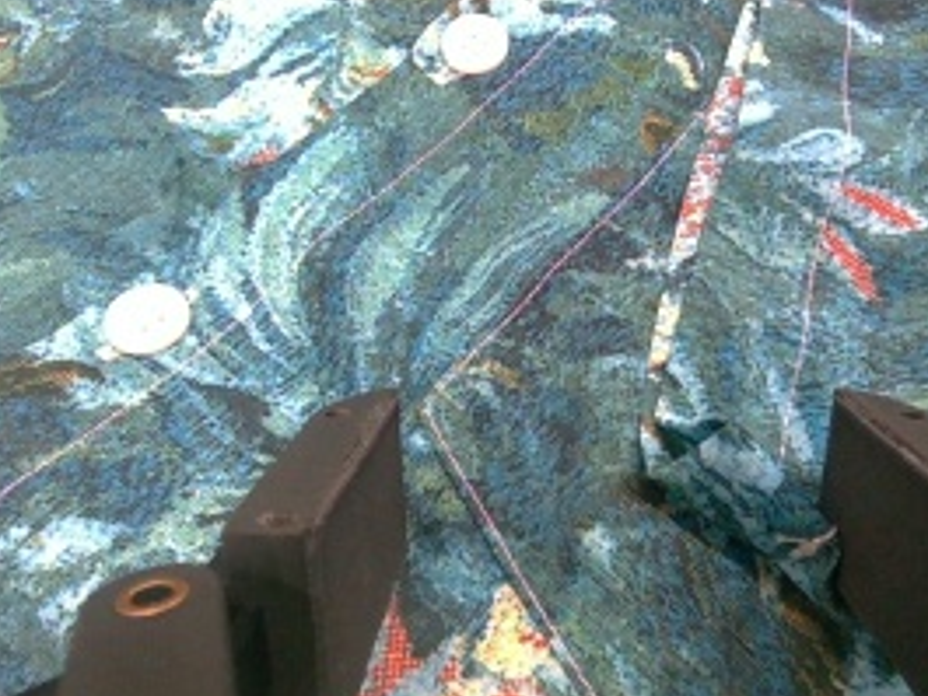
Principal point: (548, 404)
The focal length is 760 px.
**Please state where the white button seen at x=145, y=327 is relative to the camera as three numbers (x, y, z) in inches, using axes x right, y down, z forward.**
[-3.2, -0.6, 6.0]

